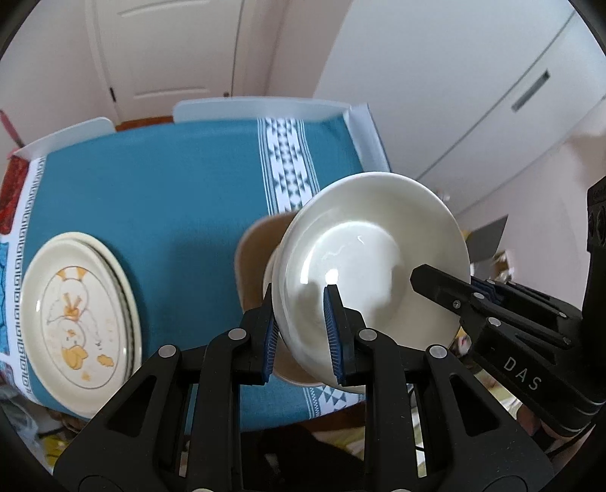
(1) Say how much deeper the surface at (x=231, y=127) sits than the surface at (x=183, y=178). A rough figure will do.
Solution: Approx. 44 millimetres
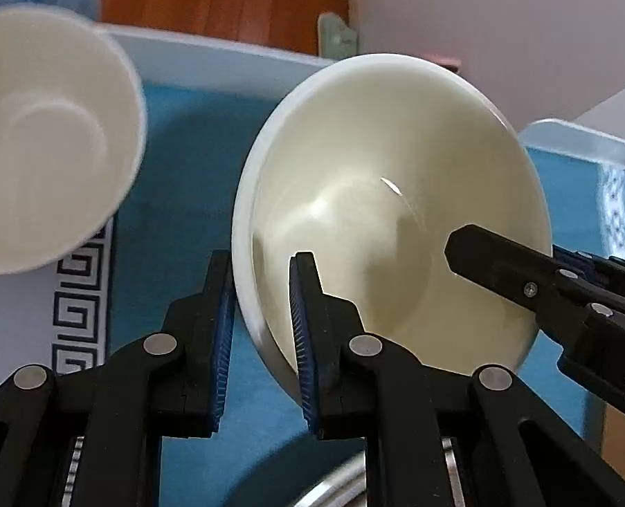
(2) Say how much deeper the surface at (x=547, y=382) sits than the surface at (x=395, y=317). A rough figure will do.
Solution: Approx. 115 millimetres
